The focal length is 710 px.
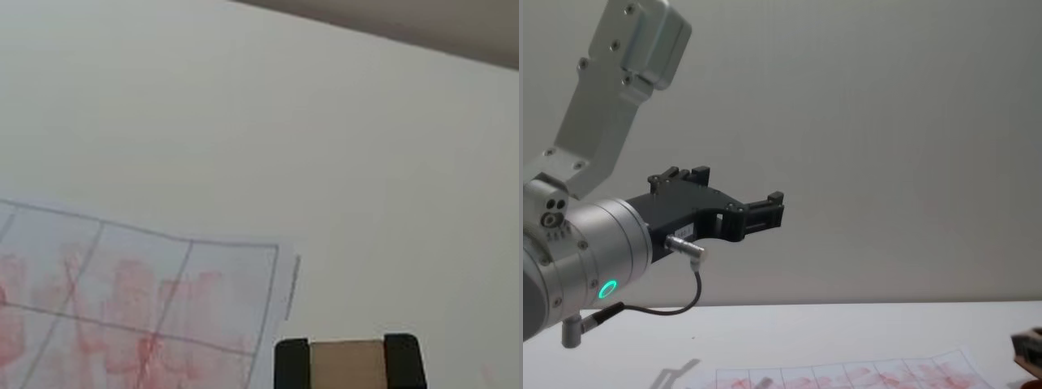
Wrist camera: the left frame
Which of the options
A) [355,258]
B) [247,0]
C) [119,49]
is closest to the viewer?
[355,258]

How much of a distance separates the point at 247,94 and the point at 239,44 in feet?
0.107

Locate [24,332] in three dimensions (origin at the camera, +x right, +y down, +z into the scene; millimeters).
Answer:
(-74, 44, 235)

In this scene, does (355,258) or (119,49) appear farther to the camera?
(119,49)

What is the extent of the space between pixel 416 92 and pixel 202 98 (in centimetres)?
9.2

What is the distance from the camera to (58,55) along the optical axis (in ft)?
1.043

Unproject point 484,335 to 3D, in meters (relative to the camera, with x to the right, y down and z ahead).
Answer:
(0.076, 0.048, 0.236)

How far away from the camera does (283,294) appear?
0.246m

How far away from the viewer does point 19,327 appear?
0.774ft

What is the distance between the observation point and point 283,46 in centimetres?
32.1

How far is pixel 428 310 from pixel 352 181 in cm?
6.0

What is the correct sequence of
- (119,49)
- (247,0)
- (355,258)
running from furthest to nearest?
1. (247,0)
2. (119,49)
3. (355,258)

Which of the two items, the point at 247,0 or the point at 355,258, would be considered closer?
the point at 355,258

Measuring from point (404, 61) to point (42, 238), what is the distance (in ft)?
0.555

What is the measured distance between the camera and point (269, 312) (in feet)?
0.793

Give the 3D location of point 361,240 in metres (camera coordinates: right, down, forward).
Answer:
(0.038, 0.017, 0.259)

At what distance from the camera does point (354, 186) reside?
273 millimetres

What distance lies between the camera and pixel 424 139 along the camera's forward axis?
0.286m

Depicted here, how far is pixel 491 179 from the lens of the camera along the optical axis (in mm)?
274

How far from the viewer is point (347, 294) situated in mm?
246

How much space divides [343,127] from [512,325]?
0.341 ft
